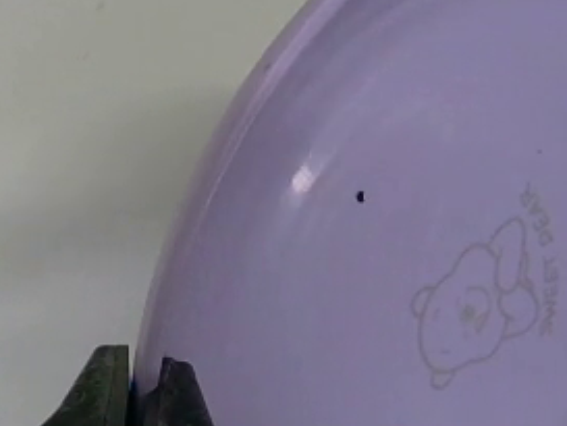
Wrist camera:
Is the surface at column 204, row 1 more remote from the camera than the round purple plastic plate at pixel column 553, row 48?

Yes

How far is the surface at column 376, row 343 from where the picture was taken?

18.4 centimeters

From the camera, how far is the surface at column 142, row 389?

12.0 centimeters

